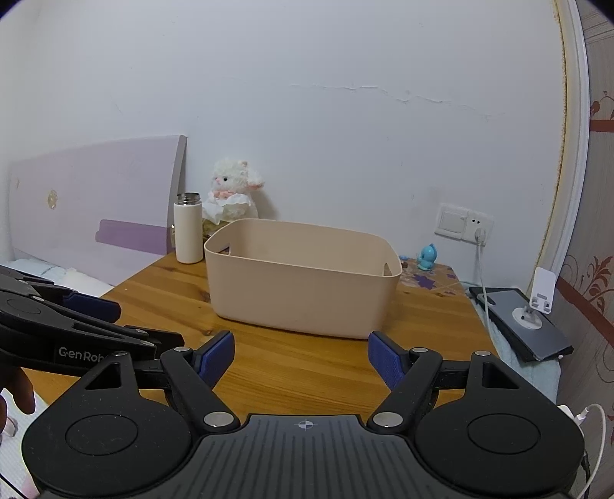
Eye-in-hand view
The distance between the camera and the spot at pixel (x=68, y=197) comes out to 89.4 cm.
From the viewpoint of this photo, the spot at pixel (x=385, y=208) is 77.1 cm away.
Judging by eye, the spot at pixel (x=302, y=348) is 41.0 cm from the camera.
